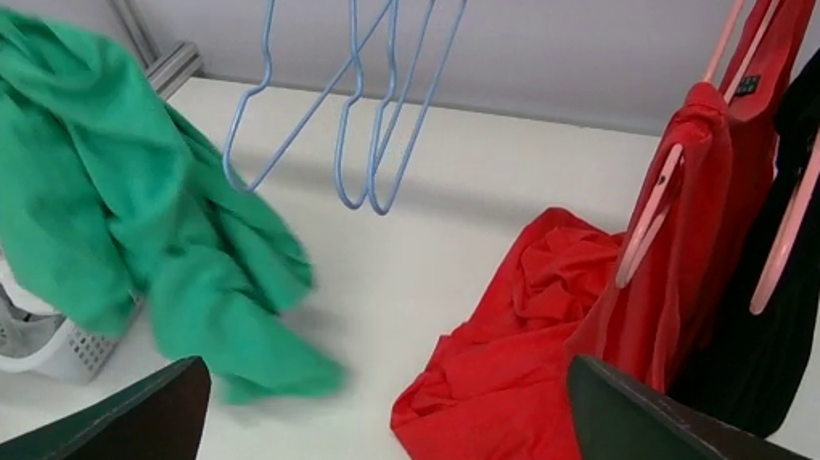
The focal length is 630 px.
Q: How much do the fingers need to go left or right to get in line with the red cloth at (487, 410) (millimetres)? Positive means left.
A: -84
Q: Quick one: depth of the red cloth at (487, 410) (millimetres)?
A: 535
